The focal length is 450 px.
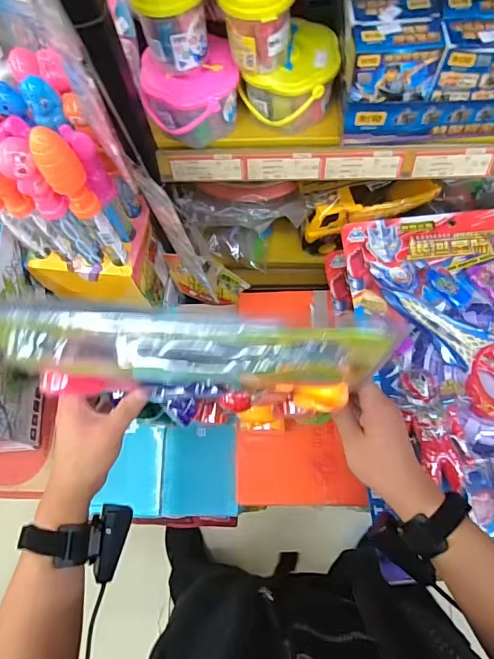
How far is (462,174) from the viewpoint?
52.6cm

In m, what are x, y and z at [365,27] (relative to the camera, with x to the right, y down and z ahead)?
(0.111, -0.282, 0.416)

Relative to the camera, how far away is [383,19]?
0.417 m

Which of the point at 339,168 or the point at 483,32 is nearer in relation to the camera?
the point at 483,32

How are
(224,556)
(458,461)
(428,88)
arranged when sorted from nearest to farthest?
1. (428,88)
2. (458,461)
3. (224,556)

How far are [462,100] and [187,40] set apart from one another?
28.1 centimetres

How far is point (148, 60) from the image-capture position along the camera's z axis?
47.4cm

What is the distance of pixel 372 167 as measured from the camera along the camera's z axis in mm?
530

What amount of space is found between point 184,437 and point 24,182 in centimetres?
40.7

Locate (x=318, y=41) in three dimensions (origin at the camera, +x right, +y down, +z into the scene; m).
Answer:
(0.076, -0.305, 0.471)

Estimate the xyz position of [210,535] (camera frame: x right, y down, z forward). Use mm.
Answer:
(-111, 627, 1394)

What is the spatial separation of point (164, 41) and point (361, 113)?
211mm

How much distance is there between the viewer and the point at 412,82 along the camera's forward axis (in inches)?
17.21

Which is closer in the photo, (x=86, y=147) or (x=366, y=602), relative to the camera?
(x=366, y=602)

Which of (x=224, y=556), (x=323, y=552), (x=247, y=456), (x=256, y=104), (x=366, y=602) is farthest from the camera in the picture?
(x=224, y=556)

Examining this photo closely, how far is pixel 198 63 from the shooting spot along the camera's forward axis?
0.459m

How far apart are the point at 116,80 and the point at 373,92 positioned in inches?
9.86

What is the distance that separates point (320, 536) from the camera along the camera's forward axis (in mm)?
1178

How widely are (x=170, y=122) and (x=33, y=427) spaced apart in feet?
1.506

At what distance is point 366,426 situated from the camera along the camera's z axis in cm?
45.9

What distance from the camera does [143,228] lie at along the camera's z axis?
0.638 meters

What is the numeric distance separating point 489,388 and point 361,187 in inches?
13.44

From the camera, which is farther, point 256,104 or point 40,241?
point 40,241
